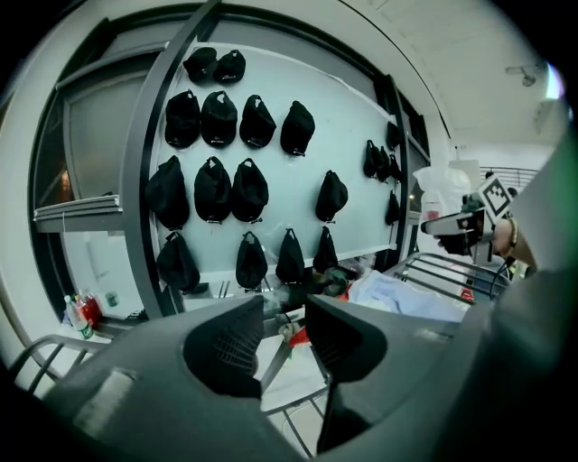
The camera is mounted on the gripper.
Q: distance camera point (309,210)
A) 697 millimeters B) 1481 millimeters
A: A) 697 millimeters
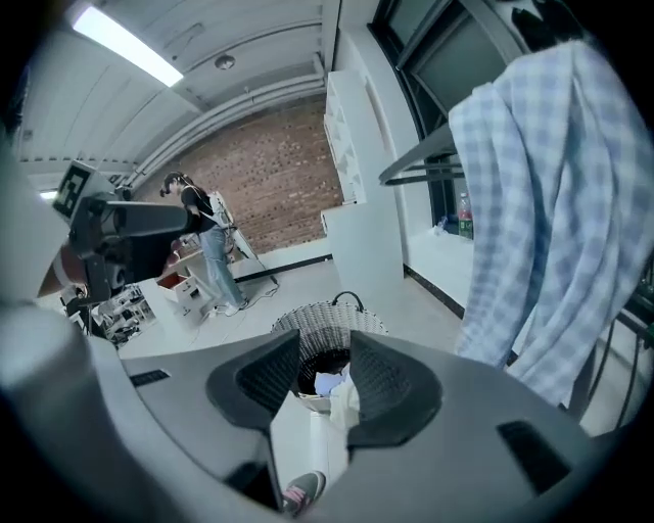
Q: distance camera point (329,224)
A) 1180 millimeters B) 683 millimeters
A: A) 1180 millimeters
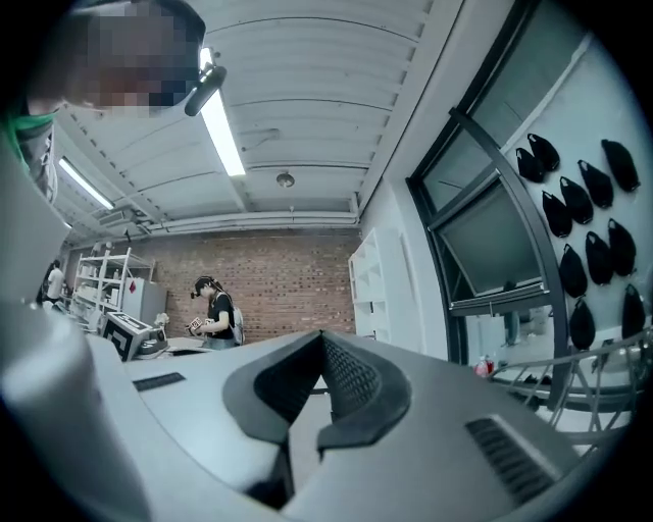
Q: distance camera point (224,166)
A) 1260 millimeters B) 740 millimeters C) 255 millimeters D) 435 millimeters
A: A) 1260 millimeters
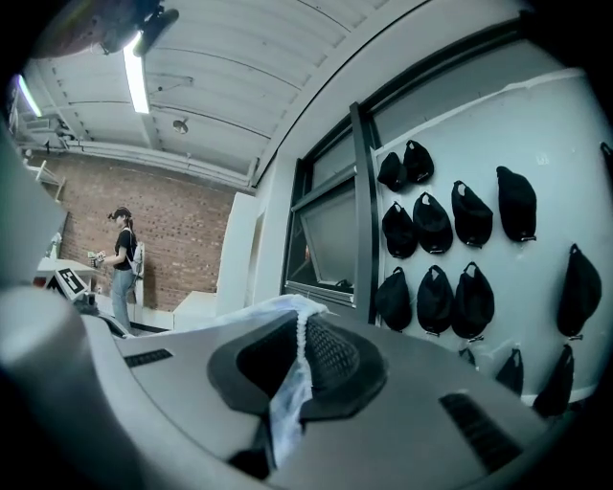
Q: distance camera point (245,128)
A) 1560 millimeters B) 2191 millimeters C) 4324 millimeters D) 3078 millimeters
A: A) 1560 millimeters
